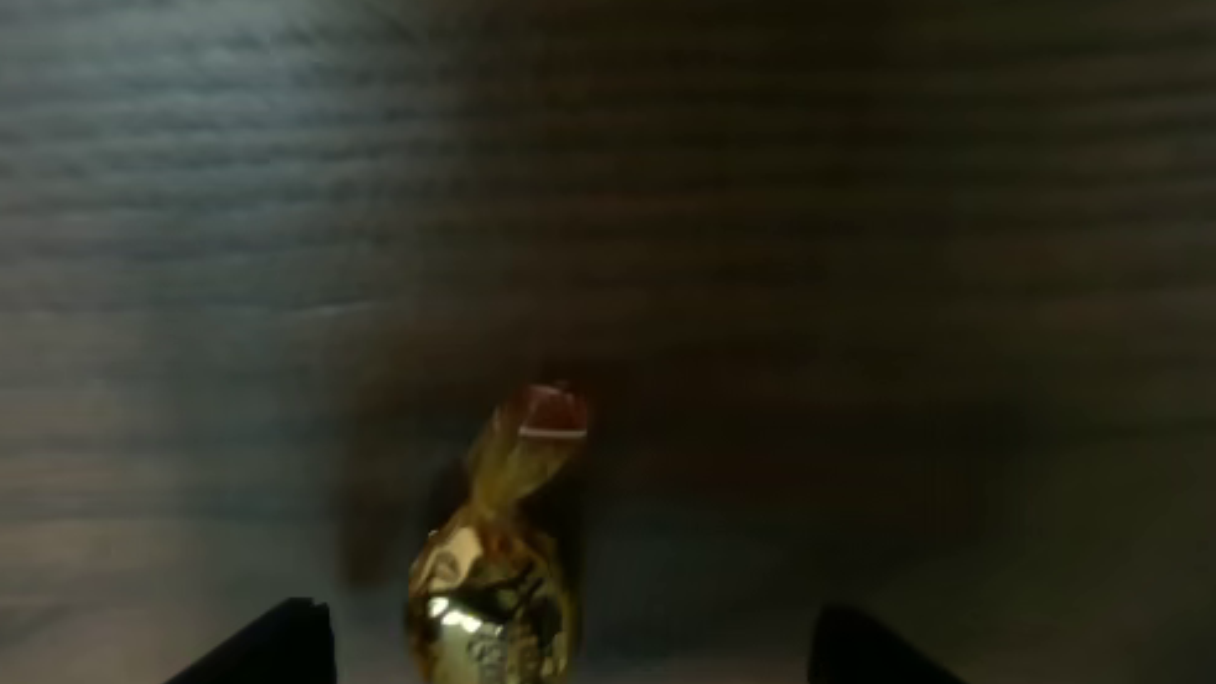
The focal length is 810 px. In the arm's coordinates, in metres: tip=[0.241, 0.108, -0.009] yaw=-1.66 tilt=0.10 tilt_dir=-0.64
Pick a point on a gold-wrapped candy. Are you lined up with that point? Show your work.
Gold-wrapped candy: at (501, 586)
Where the gripper would land: (584, 606)
Gap right in the image ≈ -0.010 m
Gap up in the image ≈ 0.006 m
Image right, in the arm's axes = (cos(yaw), sin(yaw)) = (cos(-1.66), sin(-1.66)) = (-0.089, -0.996)
Image up, in the arm's axes = (-sin(yaw), cos(yaw)) = (0.996, -0.089)
Move = gap right × image right + gap up × image up = -0.010 × (-0.089, -0.996) + 0.006 × (0.996, -0.089) = (0.007, 0.009) m
Target = tip + move = (0.241, 0.108) + (0.007, 0.009) = (0.248, 0.117) m
Distance to move = √(0.007² + 0.009²) = 0.011 m
Lined up (within 0.02 m)? 0.011 < 0.02, so yes
